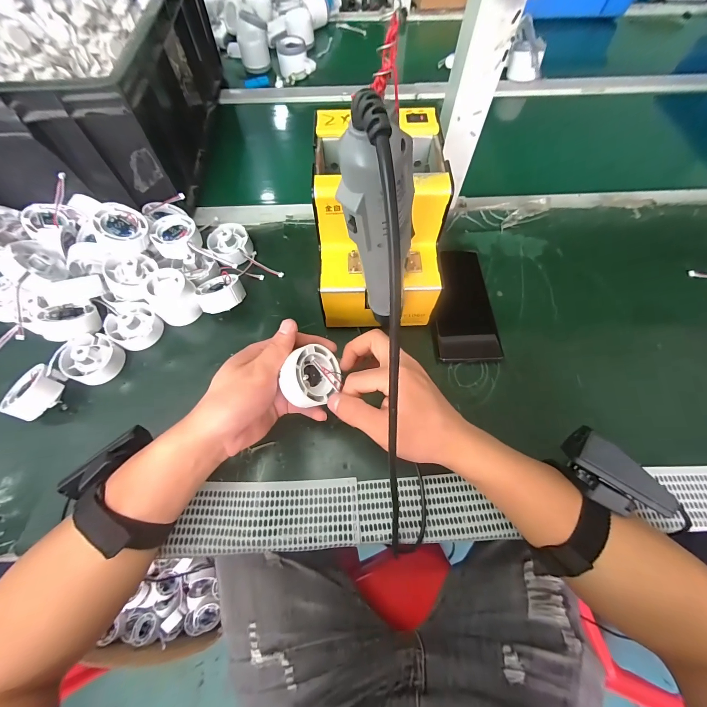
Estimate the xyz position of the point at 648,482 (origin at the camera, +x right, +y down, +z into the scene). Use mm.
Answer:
(216, 94, 229)

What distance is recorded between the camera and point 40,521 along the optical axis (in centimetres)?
30.3

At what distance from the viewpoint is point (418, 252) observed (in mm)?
322

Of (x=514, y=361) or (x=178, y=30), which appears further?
(x=178, y=30)

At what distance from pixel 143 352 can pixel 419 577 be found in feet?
1.755

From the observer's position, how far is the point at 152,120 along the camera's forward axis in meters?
0.376

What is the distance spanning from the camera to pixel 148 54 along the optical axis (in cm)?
37.4

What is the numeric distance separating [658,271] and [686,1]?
3.086ft

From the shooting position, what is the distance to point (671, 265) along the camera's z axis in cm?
42.3

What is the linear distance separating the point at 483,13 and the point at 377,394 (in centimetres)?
34.2

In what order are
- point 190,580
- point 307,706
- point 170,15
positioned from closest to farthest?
point 307,706, point 170,15, point 190,580

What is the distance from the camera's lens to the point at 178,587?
2.330 ft

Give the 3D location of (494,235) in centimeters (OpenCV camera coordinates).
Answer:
(19.9, -16.7, 44.2)

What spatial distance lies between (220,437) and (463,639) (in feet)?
1.320

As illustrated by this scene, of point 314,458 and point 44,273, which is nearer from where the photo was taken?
point 314,458

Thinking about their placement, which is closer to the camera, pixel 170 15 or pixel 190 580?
pixel 170 15

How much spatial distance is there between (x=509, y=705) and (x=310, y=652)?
9.00 inches

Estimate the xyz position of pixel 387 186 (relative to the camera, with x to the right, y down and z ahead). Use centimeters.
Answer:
(1.4, -6.6, 12.4)

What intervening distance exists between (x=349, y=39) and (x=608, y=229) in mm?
832

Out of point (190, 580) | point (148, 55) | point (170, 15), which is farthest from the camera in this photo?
point (190, 580)

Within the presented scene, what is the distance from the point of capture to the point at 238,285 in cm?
37.4

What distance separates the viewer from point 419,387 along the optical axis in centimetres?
25.6

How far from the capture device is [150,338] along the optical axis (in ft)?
1.188
